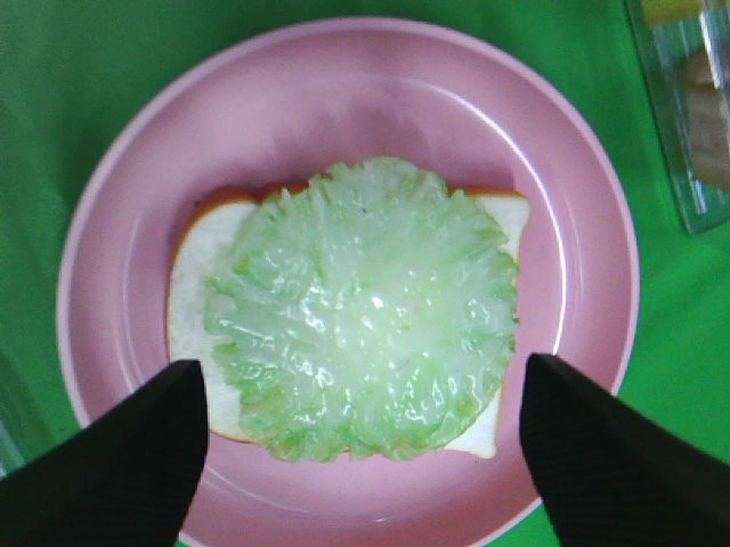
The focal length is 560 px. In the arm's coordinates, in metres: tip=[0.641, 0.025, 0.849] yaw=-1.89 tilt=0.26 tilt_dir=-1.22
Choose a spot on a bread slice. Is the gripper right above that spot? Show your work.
Bread slice: pixel (211, 233)
Spot straight below the gripper: (311, 289)
Error right in the image ≈ -0.034 m
Error up in the image ≈ 0.021 m
Image right, in the arm's axes = (cos(yaw), sin(yaw)) = (cos(-1.89), sin(-1.89)) = (-0.314, -0.949)
Image up, in the arm's axes = (-sin(yaw), cos(yaw)) = (0.949, -0.314)
Move = error right * image right + error up * image up = -0.034 * (-0.314, -0.949) + 0.021 * (0.949, -0.314) = (0.031, 0.026) m
New position = tip + move = (0.641, 0.025) + (0.031, 0.026) = (0.672, 0.051) m
Distance to move = sqrt(0.031^2 + 0.026^2) = 0.040 m
Lined up (within 0.02 m)? 0.040 >= 0.02, so no
